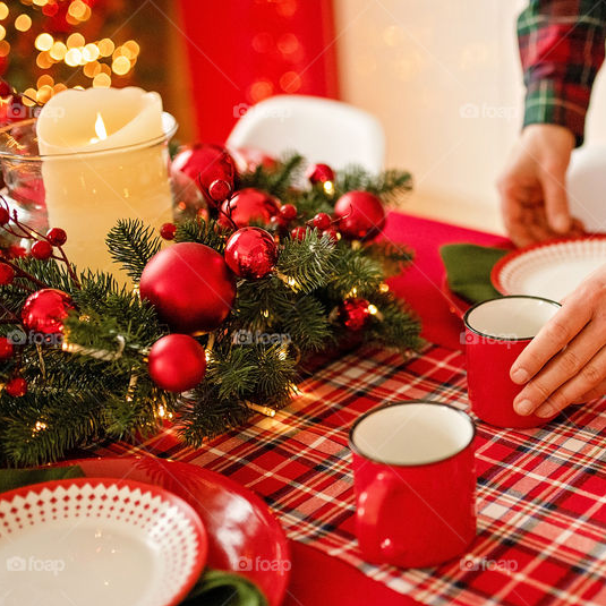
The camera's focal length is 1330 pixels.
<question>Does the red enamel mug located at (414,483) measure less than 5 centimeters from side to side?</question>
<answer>no</answer>
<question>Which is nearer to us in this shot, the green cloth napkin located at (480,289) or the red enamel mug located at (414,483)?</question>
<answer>the red enamel mug</answer>
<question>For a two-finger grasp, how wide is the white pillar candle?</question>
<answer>10.2 centimeters</answer>
